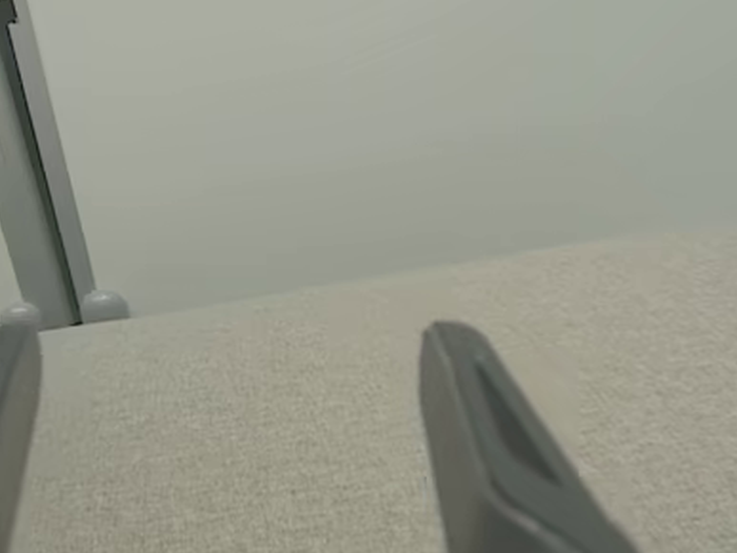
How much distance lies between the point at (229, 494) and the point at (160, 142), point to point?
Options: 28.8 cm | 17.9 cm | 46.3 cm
46.3 cm
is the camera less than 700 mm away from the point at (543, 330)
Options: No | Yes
Yes
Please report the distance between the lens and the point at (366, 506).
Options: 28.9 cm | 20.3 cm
28.9 cm
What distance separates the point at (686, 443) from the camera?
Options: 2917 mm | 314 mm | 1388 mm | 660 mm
314 mm
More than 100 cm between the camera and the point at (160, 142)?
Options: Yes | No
No
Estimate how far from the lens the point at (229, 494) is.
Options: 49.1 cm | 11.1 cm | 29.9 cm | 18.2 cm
29.9 cm
